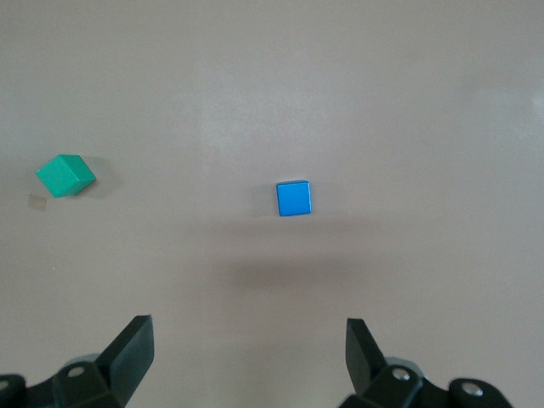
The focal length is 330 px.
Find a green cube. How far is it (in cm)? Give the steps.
Position in the image: (66, 174)
Opposite edges: (48, 189), (83, 162)
Span in pixels = sqrt((83 - 48)^2 + (189 - 162)^2) = 44 px
Actual span ≈ 6.5 cm
Distance from the camera = focal length * actual span / span in pixels = 330 * 6.5 / 44 = 48.8 cm
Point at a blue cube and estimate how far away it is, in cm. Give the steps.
Position in the image: (293, 193)
Opposite edges: (292, 181), (295, 214)
Span in pixels = sqrt((295 - 292)^2 + (214 - 181)^2) = 33 px
Actual span ≈ 5.1 cm
Distance from the camera = focal length * actual span / span in pixels = 330 * 5.1 / 33 = 51.0 cm
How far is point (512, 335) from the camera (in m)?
0.59
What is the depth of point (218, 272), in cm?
56.7
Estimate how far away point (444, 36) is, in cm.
51.7
